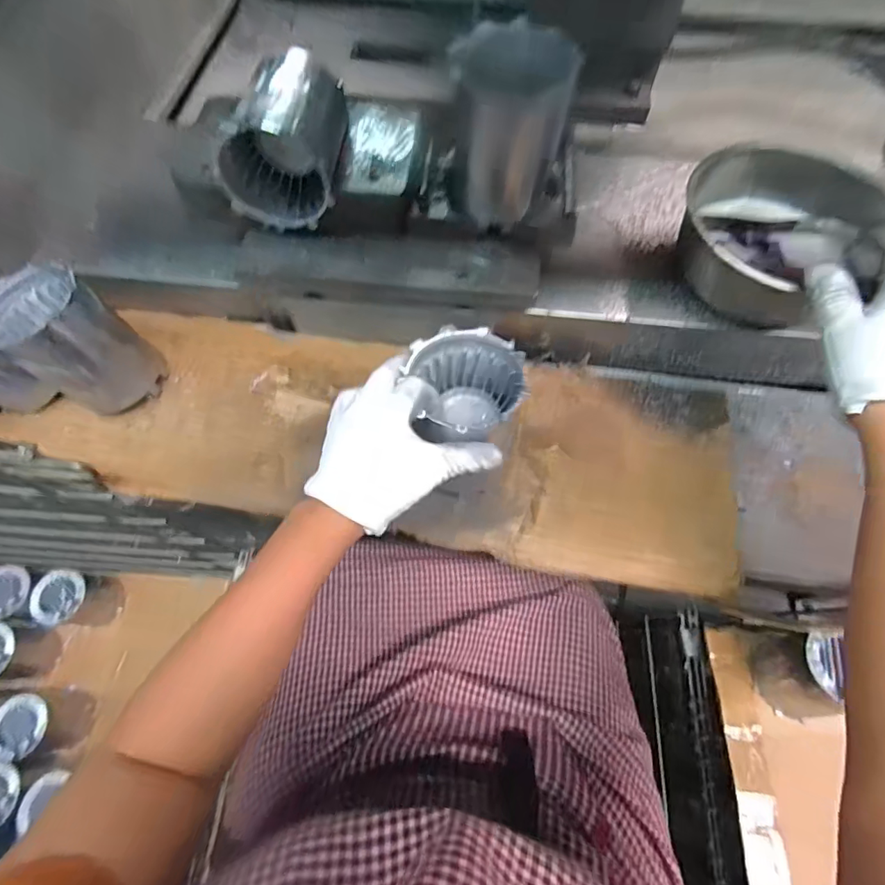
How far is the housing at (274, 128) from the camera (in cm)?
43.6
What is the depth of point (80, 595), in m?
0.837
